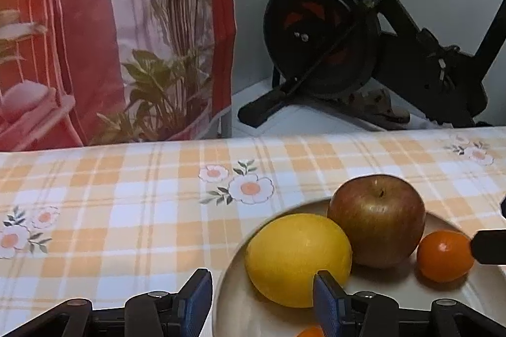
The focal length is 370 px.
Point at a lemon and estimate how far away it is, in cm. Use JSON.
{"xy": [299, 245], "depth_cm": 19.8}
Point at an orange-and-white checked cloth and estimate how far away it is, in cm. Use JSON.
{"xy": [11, 236], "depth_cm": 26.0}
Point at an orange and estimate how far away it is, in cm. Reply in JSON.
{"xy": [445, 258], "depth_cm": 22.2}
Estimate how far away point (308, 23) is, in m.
1.218
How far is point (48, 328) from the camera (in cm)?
8.0
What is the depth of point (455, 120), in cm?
109.3
